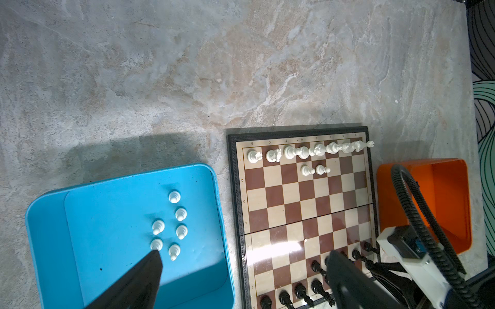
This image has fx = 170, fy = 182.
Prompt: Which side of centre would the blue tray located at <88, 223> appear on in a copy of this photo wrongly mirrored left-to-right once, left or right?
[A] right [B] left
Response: [A] right

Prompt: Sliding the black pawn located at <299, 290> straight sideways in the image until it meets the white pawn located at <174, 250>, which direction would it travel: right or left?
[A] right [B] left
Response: [B] left

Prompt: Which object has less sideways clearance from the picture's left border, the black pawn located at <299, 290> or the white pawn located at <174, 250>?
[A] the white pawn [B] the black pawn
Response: [A] the white pawn

